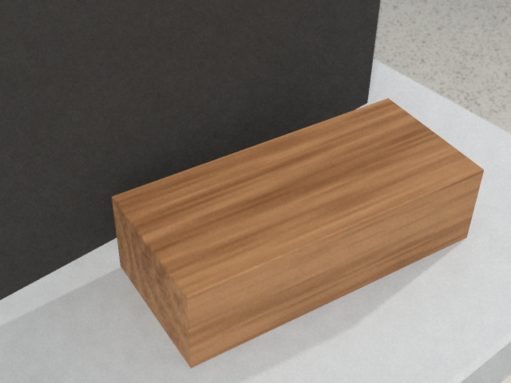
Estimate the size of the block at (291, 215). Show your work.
Real size ≈ 12.8 cm
Edge pixels: (137, 289), (447, 142)
Size in pixels = sqrt((447 - 137)^2 + (289 - 142)^2) = 343 px
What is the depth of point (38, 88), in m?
0.252
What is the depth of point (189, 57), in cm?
29.1
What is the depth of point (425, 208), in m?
0.286
